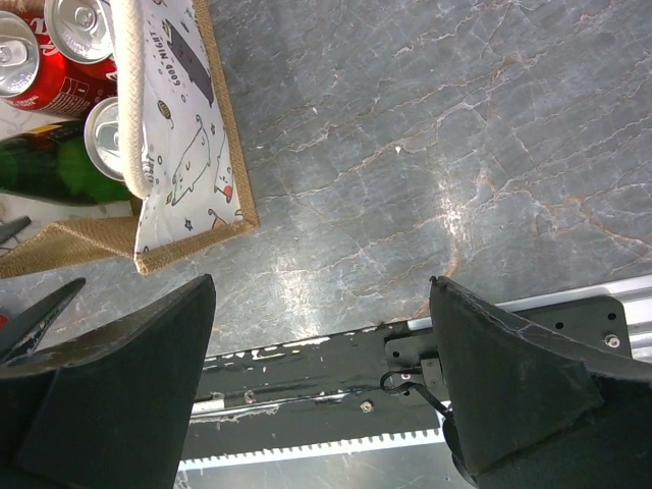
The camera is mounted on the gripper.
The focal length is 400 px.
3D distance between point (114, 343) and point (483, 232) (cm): 31
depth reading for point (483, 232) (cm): 34
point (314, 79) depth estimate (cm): 34
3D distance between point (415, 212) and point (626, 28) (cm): 20
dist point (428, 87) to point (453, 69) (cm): 2
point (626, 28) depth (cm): 29
